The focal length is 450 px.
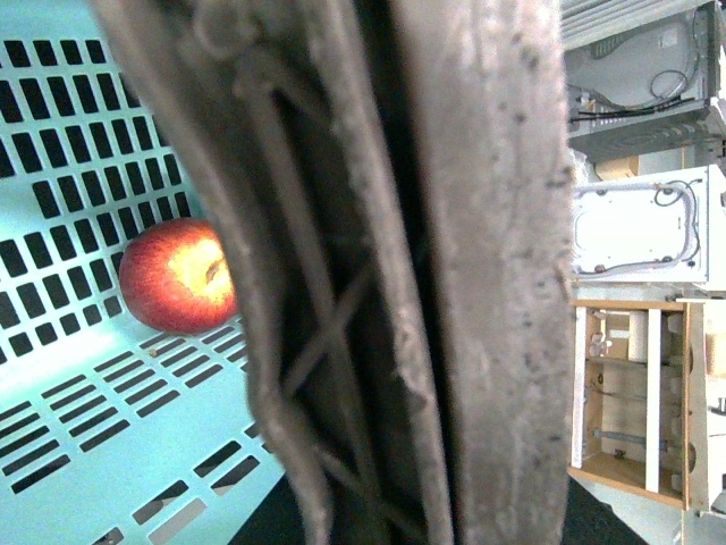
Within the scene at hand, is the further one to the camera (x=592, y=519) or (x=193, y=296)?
(x=193, y=296)

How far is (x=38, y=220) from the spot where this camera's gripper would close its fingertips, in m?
0.240

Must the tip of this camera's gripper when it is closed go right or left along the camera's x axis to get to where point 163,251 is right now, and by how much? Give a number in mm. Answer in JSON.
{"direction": "left", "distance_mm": 129}

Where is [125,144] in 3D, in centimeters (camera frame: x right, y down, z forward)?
(-14.5, -8.1, 27.4)

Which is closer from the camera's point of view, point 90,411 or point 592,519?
point 592,519

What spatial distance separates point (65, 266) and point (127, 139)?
8.4 cm

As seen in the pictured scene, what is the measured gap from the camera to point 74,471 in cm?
20.7

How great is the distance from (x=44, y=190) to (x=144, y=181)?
0.055 metres

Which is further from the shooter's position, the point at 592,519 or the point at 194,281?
the point at 194,281

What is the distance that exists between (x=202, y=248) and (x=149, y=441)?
115 mm

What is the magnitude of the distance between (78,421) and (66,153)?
0.146 meters

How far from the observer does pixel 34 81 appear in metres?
0.238

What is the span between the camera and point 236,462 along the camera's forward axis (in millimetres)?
210

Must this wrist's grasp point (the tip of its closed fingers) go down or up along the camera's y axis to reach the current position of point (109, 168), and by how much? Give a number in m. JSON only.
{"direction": "up", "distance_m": 0.086}

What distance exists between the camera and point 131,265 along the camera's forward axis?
10.46 inches

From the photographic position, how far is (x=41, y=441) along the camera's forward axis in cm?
22.9

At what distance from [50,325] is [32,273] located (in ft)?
0.107

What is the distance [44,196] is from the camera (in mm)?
244

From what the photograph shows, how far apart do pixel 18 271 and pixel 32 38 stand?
0.407ft

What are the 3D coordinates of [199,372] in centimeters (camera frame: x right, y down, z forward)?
(-9.4, 5.5, 26.0)

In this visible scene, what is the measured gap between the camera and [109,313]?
279 millimetres

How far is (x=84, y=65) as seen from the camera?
0.256 m

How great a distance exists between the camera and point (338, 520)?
0.059m

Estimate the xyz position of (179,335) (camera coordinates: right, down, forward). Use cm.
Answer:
(-11.4, 3.6, 28.1)

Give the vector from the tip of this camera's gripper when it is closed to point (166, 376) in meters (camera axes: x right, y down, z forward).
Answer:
(-0.122, 0.035, 0.157)
